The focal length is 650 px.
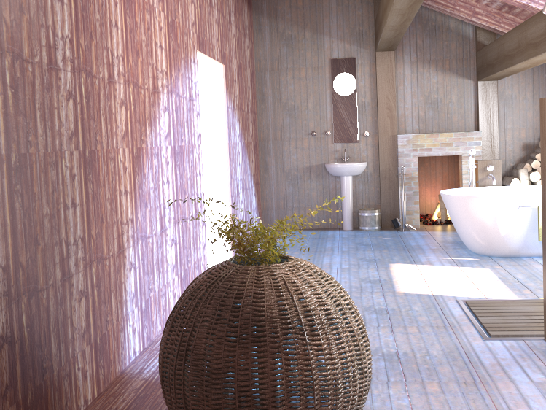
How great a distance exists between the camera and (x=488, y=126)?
886 centimetres

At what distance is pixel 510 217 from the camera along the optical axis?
643 cm

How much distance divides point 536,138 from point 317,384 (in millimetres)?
7368

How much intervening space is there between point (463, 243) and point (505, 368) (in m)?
3.58

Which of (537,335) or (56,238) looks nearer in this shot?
(56,238)

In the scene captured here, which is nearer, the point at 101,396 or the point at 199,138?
the point at 101,396

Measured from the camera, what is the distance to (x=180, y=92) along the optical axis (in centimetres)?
521

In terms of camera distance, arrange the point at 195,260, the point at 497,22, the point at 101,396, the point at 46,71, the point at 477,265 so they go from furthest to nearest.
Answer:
the point at 497,22 > the point at 477,265 > the point at 195,260 > the point at 101,396 > the point at 46,71

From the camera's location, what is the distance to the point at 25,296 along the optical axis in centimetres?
271

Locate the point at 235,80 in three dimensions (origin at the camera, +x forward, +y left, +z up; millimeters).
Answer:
(7680, 445, 1488)

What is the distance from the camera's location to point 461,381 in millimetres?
3421

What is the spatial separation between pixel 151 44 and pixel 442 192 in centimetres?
384

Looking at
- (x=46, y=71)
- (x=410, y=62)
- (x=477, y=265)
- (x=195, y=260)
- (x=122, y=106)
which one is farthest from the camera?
(x=410, y=62)

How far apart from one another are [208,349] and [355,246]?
5218 millimetres

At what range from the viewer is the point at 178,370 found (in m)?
2.69

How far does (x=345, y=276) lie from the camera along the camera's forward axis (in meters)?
6.06

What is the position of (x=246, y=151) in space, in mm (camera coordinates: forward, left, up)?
(8308, 338, 692)

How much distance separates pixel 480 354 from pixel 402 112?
571 cm

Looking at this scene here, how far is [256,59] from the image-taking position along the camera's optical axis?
9.21 meters

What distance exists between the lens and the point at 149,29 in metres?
4.45

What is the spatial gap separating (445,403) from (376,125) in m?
6.33

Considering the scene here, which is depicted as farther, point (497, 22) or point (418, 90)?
point (418, 90)

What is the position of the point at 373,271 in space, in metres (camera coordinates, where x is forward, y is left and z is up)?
(6.27, -0.97, -0.63)
